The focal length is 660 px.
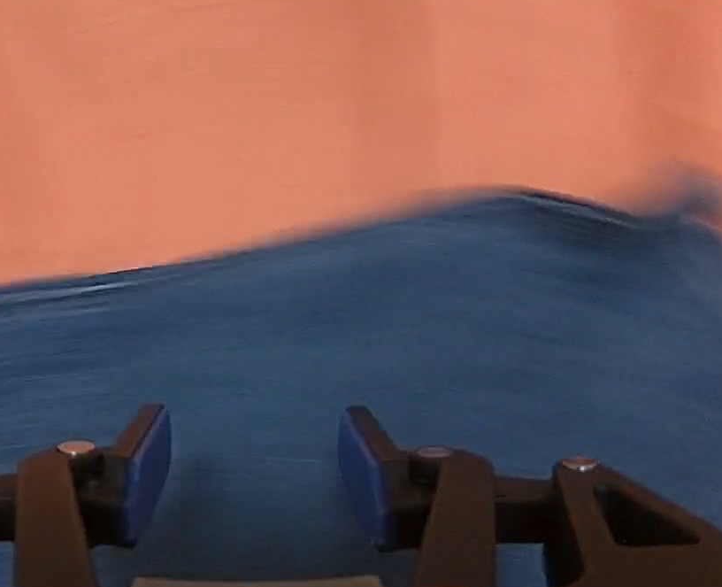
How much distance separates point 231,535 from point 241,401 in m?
0.048

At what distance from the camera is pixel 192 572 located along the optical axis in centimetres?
18.2

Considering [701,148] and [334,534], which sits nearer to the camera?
[334,534]

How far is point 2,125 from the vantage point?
11.79 inches

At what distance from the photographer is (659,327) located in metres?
0.237

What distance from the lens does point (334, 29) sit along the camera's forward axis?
0.338 m

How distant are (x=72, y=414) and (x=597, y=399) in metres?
0.187

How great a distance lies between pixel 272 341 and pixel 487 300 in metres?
0.081

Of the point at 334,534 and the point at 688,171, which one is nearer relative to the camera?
the point at 334,534

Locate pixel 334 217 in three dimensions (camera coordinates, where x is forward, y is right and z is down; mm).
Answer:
(270, -11, -32)

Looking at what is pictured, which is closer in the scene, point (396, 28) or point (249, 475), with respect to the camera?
point (249, 475)

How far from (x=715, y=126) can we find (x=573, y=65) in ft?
0.271

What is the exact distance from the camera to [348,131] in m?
0.298

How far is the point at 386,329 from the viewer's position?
0.237 metres

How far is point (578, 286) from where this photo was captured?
24.8 centimetres

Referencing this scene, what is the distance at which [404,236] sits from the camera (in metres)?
0.260

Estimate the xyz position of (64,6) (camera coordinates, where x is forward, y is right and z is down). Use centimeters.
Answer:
(35.7, -18.5, -18.4)
